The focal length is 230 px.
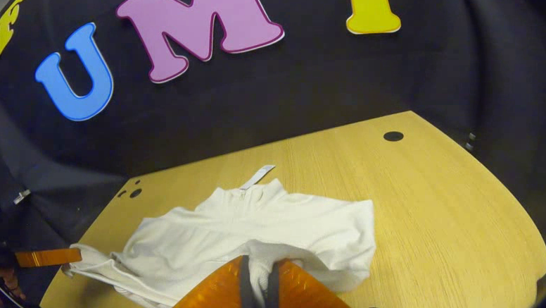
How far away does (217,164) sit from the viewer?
2.272 ft

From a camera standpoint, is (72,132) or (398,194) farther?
(72,132)

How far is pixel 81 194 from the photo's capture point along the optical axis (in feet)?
1.999

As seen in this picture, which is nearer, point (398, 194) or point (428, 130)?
point (398, 194)

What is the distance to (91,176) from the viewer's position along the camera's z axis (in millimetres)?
640

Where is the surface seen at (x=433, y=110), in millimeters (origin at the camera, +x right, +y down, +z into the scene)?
(594, -186, 667)

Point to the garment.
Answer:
(256, 226)

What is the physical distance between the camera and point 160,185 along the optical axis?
668mm

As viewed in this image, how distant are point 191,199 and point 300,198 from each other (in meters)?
0.293

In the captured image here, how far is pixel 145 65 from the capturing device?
468mm

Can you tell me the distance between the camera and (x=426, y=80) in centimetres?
59.2

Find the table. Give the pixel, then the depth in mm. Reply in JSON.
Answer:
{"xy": [439, 205], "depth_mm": 318}

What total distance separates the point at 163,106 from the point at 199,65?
16.9 cm

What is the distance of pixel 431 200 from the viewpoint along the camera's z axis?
33.6cm

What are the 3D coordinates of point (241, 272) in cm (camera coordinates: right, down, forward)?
(-1.7, 7.7, 11.3)

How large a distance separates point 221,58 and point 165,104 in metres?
0.214

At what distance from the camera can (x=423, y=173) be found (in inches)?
16.03

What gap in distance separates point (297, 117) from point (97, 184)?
771 mm
